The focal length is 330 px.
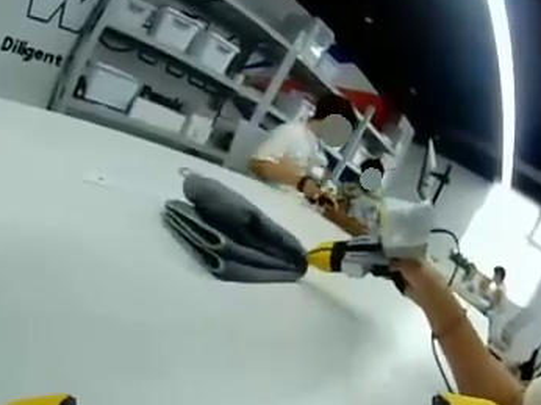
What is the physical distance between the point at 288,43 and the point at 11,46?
2240mm

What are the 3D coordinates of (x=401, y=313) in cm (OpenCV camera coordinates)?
(27.7, 22.2, 62.7)

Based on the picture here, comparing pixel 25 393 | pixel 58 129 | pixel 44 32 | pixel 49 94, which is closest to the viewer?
pixel 25 393

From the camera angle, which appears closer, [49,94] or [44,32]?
[44,32]

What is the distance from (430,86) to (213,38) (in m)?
3.25

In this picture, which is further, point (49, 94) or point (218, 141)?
point (218, 141)

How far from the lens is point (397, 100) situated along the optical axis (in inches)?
200.00

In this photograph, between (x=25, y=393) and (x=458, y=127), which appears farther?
(x=458, y=127)

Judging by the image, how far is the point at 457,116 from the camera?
14.326 ft

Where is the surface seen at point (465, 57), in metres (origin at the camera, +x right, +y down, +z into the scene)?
(2.170, -1.718, 3.009)

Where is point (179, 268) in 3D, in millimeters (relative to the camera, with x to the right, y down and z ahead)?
(-98, 69, 339)

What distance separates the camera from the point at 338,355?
0.33 metres

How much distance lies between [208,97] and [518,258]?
5361mm

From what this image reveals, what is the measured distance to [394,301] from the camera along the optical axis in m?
0.70

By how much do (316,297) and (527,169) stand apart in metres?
5.64

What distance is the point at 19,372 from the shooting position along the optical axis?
0.12 m

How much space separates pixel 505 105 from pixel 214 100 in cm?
296.9

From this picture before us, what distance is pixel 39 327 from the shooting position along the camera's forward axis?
0.521 feet

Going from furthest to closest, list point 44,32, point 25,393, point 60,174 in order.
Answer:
point 44,32 → point 60,174 → point 25,393

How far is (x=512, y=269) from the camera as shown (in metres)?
4.49

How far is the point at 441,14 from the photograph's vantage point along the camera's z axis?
2.60 metres

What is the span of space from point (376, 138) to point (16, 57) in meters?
4.26

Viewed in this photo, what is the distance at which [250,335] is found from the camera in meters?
0.28
